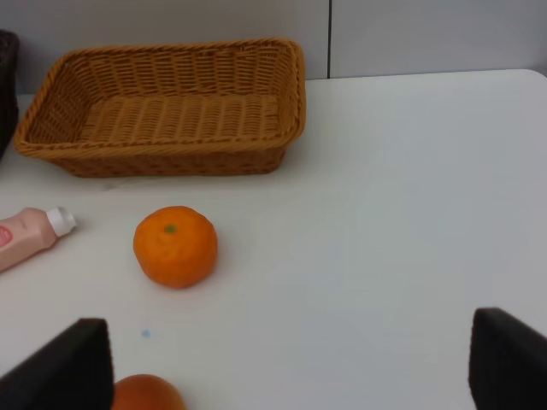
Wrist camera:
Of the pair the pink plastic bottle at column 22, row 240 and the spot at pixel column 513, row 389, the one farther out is the pink plastic bottle at column 22, row 240.
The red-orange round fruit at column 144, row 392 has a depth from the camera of 34 cm.
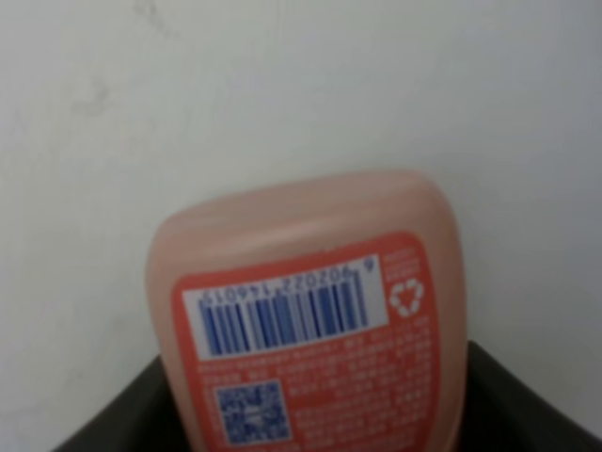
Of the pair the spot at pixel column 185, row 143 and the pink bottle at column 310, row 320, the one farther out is the spot at pixel column 185, row 143.
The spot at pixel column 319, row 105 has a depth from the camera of 11 cm.
